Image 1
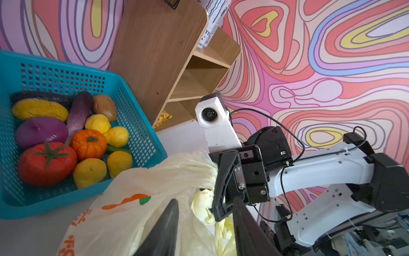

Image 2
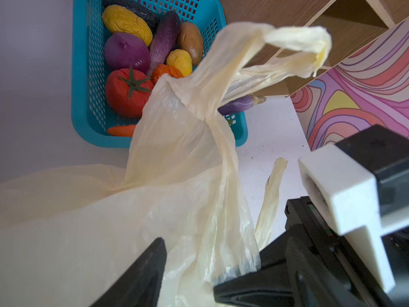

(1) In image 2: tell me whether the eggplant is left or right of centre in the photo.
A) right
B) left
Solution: B) left
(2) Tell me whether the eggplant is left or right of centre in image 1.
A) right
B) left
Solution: B) left
